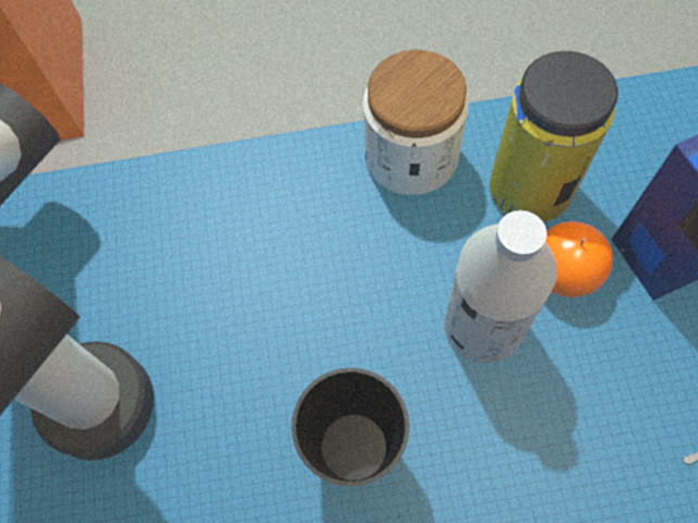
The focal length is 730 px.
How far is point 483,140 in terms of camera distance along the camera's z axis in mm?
707

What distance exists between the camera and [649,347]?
0.62 metres

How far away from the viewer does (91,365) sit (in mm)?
527

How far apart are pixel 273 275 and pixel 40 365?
25.1 cm

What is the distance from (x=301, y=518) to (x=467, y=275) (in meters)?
0.23

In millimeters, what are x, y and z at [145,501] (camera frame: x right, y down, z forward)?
(-163, 192, 582)

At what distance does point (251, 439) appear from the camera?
59.9 cm

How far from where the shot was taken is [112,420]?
57.4 cm

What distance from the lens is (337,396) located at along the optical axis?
1.834 ft

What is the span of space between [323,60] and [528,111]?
146.7 centimetres

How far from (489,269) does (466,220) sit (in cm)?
18.8

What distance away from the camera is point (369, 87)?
60.6 cm

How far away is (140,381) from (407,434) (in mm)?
225

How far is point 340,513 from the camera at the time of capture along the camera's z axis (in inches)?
22.58

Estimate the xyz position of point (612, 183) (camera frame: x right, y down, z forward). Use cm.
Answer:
(24.3, -7.2, 68.3)

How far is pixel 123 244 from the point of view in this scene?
675 mm

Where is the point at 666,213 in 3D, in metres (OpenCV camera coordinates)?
(0.241, -0.037, 0.562)
